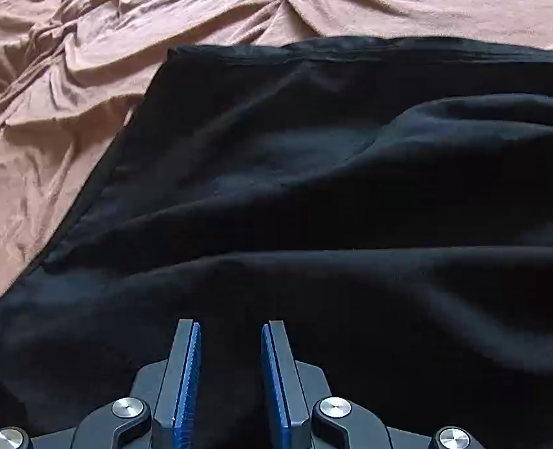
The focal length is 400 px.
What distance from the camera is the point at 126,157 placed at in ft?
0.765

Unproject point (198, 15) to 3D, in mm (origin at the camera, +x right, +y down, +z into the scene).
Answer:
(-77, -219, 386)

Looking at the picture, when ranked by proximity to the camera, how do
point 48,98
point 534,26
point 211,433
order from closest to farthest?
point 211,433 → point 534,26 → point 48,98

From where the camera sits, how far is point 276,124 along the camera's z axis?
20.7 cm

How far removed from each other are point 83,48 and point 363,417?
0.571m

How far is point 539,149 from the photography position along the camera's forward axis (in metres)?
0.141

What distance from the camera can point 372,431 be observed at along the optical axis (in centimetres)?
7.6

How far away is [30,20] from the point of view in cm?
56.4

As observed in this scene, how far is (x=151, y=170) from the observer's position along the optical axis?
0.730ft

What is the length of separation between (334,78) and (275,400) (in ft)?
0.556

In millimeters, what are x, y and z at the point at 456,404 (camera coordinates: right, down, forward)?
(62, 59, 119)

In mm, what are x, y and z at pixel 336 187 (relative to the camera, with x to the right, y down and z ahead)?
(24, -15, 164)

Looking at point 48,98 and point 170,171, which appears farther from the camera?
point 48,98

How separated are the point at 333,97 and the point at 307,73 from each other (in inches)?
0.78

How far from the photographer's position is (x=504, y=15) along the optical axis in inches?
8.82

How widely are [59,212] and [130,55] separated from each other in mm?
194

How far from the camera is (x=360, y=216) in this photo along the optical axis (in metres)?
0.162

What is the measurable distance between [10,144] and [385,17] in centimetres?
41.2

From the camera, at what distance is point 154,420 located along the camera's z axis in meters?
0.076

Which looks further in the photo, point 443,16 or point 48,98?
point 48,98

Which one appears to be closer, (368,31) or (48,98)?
(368,31)

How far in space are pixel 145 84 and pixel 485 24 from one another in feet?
0.873

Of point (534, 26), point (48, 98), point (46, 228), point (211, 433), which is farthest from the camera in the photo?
point (48, 98)
